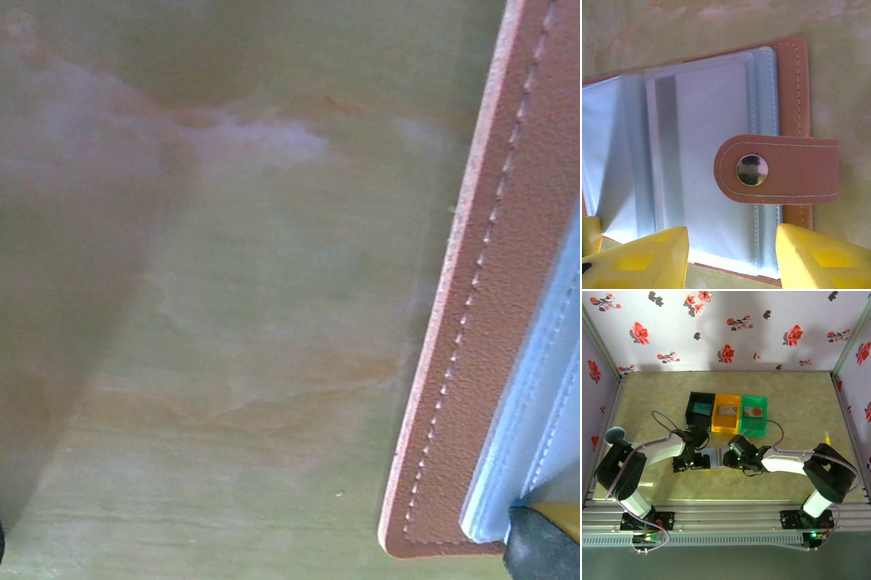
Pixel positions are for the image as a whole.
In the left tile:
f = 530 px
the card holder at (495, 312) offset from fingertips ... 3 centimeters right / 4 centimeters up / 0 centimeters back
